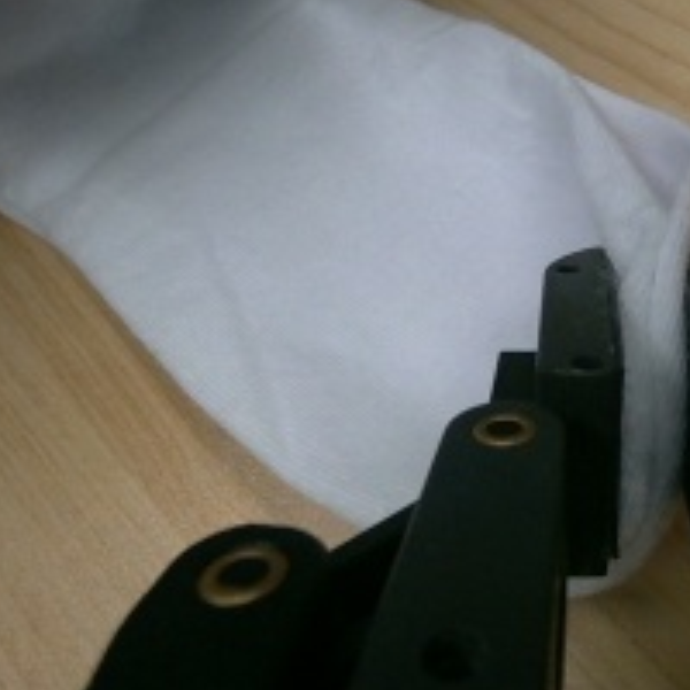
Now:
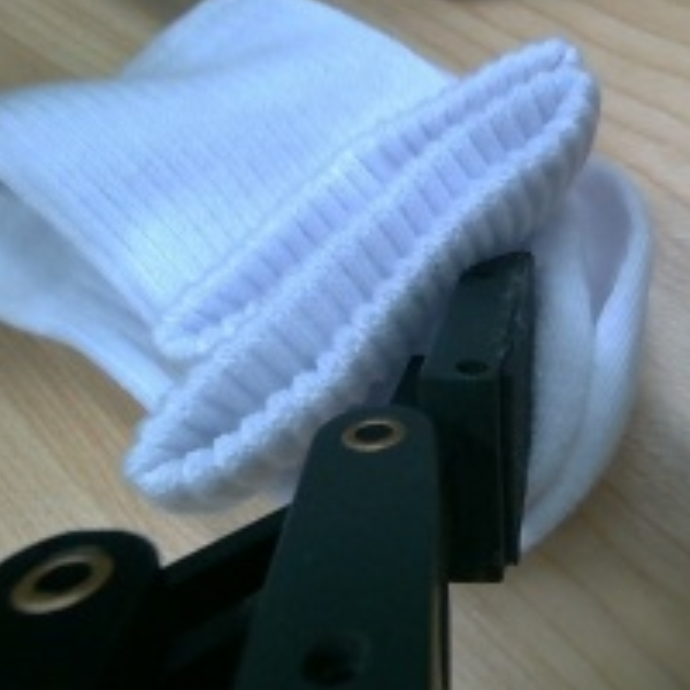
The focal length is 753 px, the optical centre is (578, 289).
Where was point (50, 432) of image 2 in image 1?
[98, 412]
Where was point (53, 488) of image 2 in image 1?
[102, 471]
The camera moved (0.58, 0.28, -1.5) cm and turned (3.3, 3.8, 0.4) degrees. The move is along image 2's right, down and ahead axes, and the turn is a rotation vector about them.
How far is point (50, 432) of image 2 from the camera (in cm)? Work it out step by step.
Match in image 1: (98, 412)
Lens distortion: small
Without the rotation = (98, 412) rotated by (-3.3, -3.8, -0.4) degrees = (19, 468)
Disparity in y = 468 − 432 = 36 px
Pixels from centre = 468 − 289 = 179 px
Depth = (focal length × move down − pixels from centre × move ahead) ÷ disparity = (753 × 0.28 − 179 × (-1.5)) ÷ 36 = (210.84 − (-268.5)) ÷ 36 = 479.34 ÷ 36 = 13.3 cm
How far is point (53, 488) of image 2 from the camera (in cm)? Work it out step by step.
Match in image 1: (102, 471)
Lens distortion: small
Without the rotation = (102, 471) rotated by (-3.3, -3.8, -0.4) degrees = (22, 531)
Disparity in y = 531 − 488 = 43 px
Pixels from centre = 531 − 289 = 242 px
Depth = (focal length × move down − pixels from centre × move ahead) ÷ disparity = (753 × 0.28 − 242 × (-1.5)) ÷ 43 = (210.84 − (-363)) ÷ 43 = 573.84 ÷ 43 = 13.3 cm
